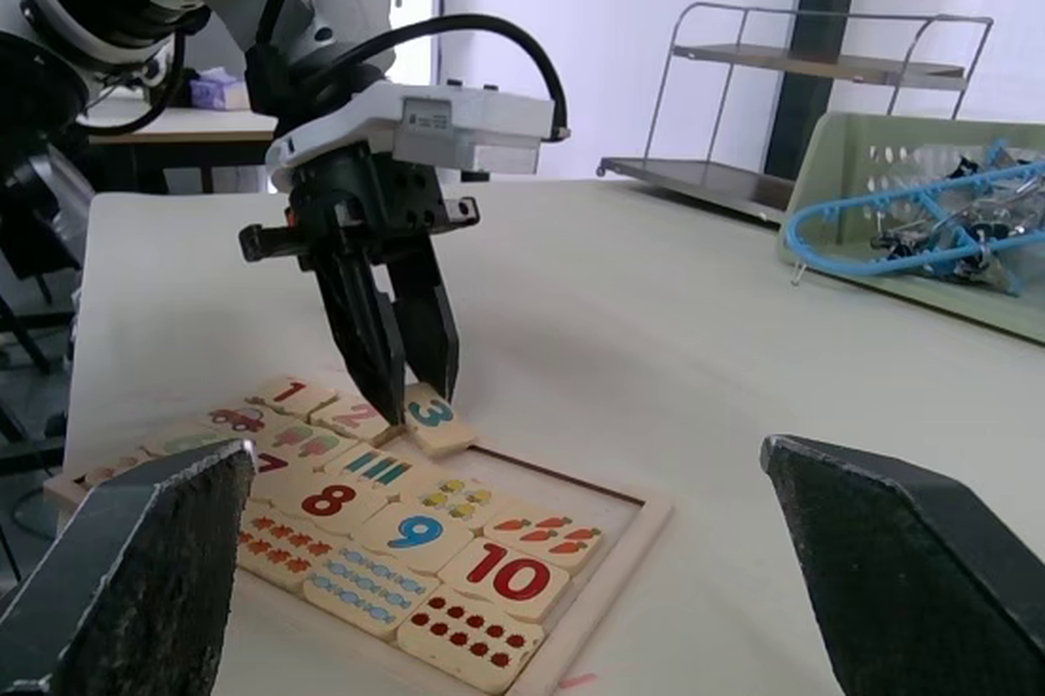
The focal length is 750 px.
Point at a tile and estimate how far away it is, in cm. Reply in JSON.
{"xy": [461, 636], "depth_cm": 20.8}
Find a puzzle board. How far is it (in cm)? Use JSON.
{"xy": [490, 575], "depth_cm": 23.1}
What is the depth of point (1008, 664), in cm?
6.0
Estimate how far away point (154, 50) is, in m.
0.337
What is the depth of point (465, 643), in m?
0.205
